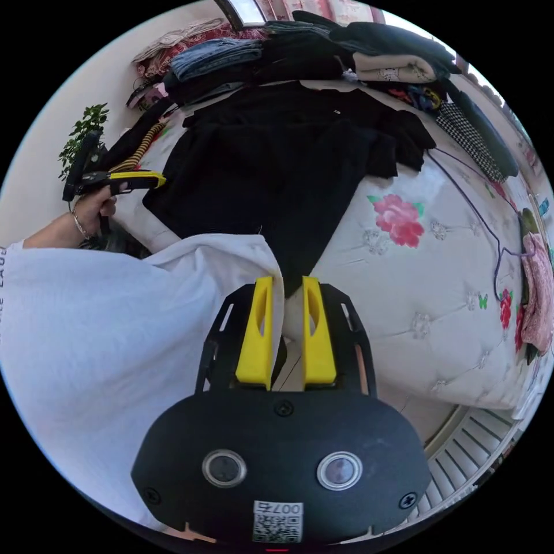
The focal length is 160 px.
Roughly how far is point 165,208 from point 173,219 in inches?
1.62

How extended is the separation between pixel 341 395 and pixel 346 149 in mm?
297

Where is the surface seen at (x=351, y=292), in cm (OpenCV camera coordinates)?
(8.7, 1.2, 18.1)

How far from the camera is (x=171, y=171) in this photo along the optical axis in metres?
0.262

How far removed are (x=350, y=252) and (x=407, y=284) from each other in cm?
8.6

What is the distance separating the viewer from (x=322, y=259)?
19.6 cm

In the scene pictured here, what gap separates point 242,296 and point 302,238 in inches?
5.07

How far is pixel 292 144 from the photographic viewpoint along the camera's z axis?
208 mm

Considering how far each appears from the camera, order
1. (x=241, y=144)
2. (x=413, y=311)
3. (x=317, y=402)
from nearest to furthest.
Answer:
(x=317, y=402) < (x=413, y=311) < (x=241, y=144)

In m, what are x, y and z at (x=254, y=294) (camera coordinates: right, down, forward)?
(-0.015, 0.007, 0.100)

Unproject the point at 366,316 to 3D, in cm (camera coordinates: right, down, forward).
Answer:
(10.5, 4.0, 17.3)

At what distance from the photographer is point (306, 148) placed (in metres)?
0.204

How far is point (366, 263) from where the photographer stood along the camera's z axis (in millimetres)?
182

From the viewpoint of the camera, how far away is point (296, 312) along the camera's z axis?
20.3 cm

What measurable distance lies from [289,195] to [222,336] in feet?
0.650

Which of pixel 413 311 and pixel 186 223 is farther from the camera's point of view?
pixel 186 223

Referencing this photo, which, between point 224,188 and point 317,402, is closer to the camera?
point 317,402

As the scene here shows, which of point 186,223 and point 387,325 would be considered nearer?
point 387,325

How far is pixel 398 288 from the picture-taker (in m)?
0.168

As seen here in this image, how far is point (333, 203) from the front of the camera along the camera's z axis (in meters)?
0.194

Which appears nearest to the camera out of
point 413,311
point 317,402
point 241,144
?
point 317,402

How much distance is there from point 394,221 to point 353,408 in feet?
0.763

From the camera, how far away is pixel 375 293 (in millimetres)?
174
